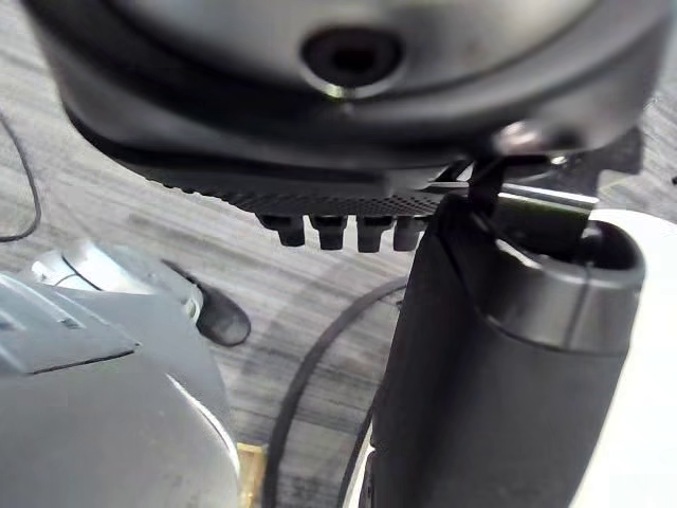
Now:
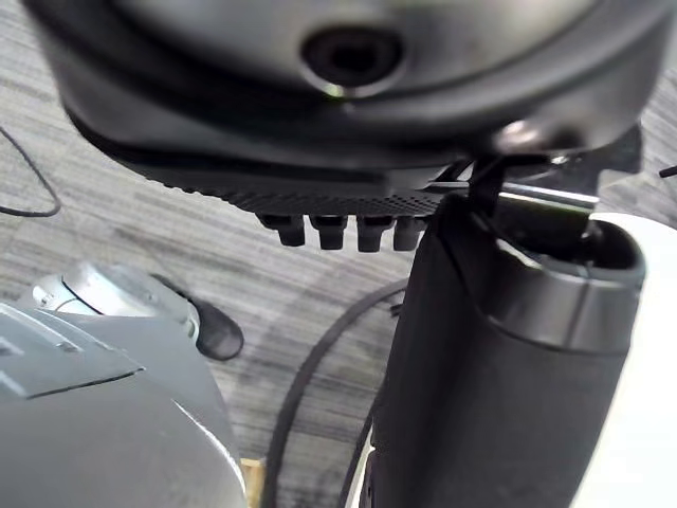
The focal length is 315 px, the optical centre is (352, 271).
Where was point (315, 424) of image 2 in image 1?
[318, 414]
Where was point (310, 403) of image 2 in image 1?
[313, 392]
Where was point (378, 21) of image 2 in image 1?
on the gripper
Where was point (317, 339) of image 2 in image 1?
[322, 330]
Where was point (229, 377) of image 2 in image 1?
[234, 363]
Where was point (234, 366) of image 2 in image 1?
[240, 353]
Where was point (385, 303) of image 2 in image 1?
[391, 297]
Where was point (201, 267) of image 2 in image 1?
[211, 254]
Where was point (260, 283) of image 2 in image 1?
[268, 272]
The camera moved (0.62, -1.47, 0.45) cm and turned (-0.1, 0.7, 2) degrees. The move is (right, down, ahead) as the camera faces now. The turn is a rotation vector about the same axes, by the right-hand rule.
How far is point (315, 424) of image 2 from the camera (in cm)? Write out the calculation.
Match in image 1: (318, 414)
Lens distortion: small
Without the rotation = (318, 414) rotated by (0.1, -0.7, -2) degrees = (319, 415)
Disparity in y = 415 - 424 = -9 px, too small to triangulate
Depth ≈ 58.1 cm
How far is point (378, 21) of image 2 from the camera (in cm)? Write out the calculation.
Match in image 1: it moves with the camera, so can't triangulate
Depth ≈ 3.9 cm
